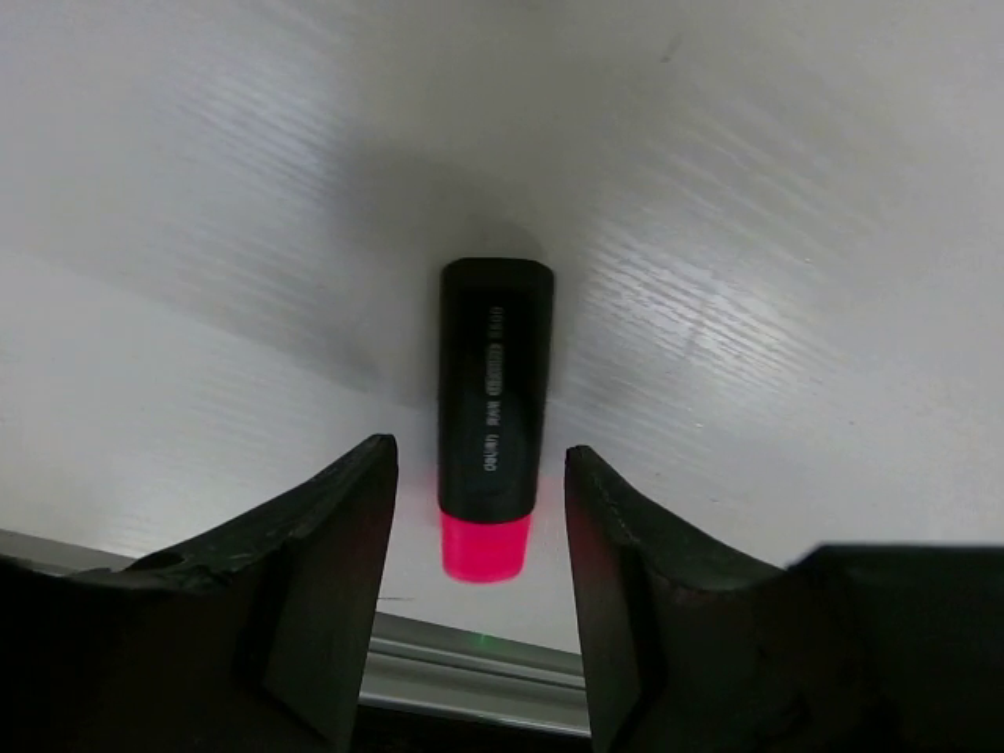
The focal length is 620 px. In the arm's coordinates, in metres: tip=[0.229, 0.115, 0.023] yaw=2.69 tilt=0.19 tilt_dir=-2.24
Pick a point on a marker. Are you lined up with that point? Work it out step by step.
Marker: pixel (491, 400)
Going straight down, the gripper lands at: (477, 450)
Error right in the image ≈ 0.004 m
Error up in the image ≈ 0.015 m
Image right, in the arm's axes = (cos(yaw), sin(yaw)) = (cos(2.69), sin(2.69)) = (-0.900, 0.436)
Image up, in the arm's axes = (-sin(yaw), cos(yaw)) = (-0.436, -0.900)
Move = error right × image right + error up × image up = 0.004 × (-0.900, 0.436) + 0.015 × (-0.436, -0.900) = (-0.010, -0.012) m
Goal = tip + move = (0.229, 0.115) + (-0.010, -0.012) = (0.219, 0.103) m
Length of the move = √((-0.010)² + (-0.012)²) = 0.016 m
Lined up (within 0.02 m)? 0.016 < 0.02, so yes
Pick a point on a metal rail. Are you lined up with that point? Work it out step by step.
Metal rail: pixel (471, 667)
Going straight down, the gripper lands at: (477, 450)
Error right in the image ≈ -0.007 m
Error up in the image ≈ -0.165 m
Image right, in the arm's axes = (cos(yaw), sin(yaw)) = (cos(2.69), sin(2.69)) = (-0.900, 0.436)
Image up, in the arm's axes = (-sin(yaw), cos(yaw)) = (-0.436, -0.900)
Move = error right × image right + error up × image up = -0.007 × (-0.900, 0.436) + (-0.165) × (-0.436, -0.900) = (0.078, 0.145) m
Goal = tip + move = (0.229, 0.115) + (0.078, 0.145) = (0.307, 0.260) m
Length of the move = √(0.078² + 0.145²) = 0.165 m
Lined up (within 0.02 m)? 0.165 ≥ 0.02, so no
